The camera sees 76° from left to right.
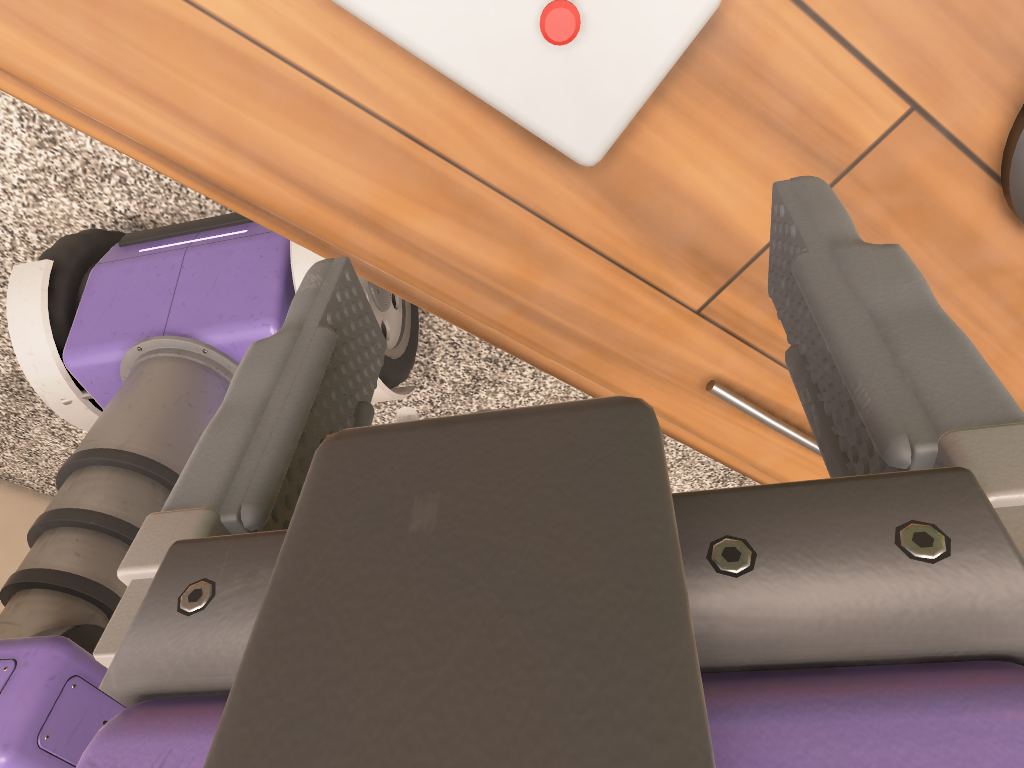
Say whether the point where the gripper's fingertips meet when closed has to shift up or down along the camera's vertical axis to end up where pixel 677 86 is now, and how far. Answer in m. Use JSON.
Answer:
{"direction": "up", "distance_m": 0.107}

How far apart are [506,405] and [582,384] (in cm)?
95.3

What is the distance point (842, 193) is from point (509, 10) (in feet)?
0.609

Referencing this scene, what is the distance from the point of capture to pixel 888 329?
0.098 meters

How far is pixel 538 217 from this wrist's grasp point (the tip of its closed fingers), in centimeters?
19.6

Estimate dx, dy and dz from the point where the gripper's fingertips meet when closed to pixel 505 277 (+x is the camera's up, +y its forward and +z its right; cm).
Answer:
(3.3, 21.3, -1.5)

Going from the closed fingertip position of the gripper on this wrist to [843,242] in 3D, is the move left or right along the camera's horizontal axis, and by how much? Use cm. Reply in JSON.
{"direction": "right", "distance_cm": 4.7}

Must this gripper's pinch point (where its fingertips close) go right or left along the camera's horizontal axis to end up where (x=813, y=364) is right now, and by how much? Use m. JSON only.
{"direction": "right", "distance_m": 0.046}

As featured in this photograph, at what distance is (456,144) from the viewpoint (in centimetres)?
31.8

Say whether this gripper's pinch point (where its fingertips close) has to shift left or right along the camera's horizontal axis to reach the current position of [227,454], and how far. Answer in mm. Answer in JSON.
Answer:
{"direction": "left", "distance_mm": 58}

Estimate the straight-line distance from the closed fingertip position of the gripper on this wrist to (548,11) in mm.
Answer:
152

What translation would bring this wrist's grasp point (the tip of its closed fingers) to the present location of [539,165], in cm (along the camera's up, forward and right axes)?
(8.1, 16.8, 0.3)

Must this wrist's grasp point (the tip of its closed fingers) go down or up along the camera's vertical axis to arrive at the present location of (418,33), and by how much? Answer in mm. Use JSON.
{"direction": "up", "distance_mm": 114}

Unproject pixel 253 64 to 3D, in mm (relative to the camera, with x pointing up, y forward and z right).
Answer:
(145, 298, -117)

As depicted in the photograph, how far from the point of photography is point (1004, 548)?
6.1cm

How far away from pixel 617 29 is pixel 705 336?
0.613 feet

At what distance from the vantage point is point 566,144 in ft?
0.957

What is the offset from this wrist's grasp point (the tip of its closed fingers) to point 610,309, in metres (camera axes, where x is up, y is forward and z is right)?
(0.017, 0.224, 0.046)

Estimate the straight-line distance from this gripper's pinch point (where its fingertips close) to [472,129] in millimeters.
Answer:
186

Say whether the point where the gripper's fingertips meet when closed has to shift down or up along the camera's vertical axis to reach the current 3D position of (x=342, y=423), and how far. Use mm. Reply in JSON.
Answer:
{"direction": "down", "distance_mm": 35}
